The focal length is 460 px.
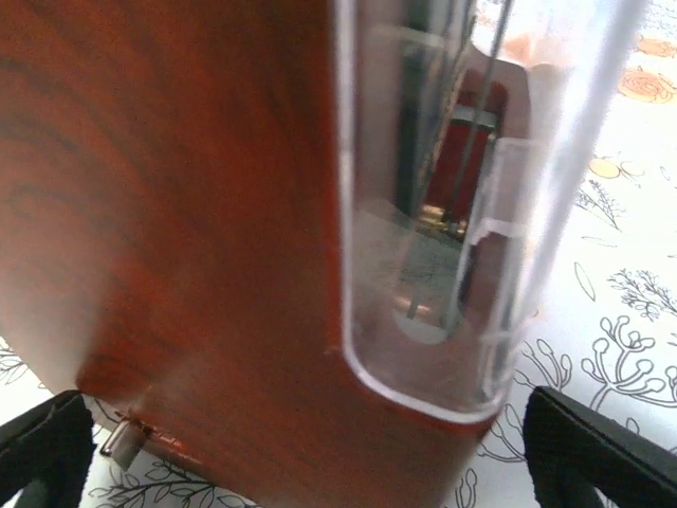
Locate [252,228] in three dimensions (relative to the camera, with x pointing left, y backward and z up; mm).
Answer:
(10, -50, 3)

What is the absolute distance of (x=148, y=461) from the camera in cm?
10.2

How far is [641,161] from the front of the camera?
0.596ft

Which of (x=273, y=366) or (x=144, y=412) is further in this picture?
(x=144, y=412)

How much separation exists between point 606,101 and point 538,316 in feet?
0.38

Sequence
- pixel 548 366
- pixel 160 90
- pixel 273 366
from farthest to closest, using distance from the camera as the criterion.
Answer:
1. pixel 548 366
2. pixel 273 366
3. pixel 160 90

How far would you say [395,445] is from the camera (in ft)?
0.23

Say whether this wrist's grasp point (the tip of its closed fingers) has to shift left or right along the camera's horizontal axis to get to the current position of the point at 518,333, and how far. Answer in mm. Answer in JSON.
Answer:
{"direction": "right", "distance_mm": 56}

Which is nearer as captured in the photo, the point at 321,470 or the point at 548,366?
the point at 321,470

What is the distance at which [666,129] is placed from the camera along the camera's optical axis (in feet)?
0.64

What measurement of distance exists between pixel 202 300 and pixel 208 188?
0.02 m

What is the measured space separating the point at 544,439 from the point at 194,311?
0.06m

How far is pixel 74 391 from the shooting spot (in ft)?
0.28

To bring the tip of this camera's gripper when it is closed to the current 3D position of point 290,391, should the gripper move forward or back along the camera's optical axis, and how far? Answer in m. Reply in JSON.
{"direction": "back", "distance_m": 0.028}

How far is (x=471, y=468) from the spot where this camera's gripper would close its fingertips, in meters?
0.04

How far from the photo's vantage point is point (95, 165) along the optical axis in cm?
5.1

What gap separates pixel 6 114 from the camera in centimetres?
5.0

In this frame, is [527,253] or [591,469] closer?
[591,469]

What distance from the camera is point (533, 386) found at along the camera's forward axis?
0.12 metres

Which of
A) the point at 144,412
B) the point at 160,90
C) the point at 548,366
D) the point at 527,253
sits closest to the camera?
the point at 160,90

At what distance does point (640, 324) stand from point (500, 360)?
45 mm

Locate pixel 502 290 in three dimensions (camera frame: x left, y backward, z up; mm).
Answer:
(-47, -136, -11)

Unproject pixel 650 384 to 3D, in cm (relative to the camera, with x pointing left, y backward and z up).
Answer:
(-8.2, -12.5, -3.4)

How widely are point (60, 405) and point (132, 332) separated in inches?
0.93

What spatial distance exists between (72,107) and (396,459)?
0.218ft

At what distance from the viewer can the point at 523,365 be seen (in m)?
0.12

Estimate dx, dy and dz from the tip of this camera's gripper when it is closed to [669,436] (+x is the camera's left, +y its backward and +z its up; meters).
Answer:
(-0.087, -0.022, -0.010)
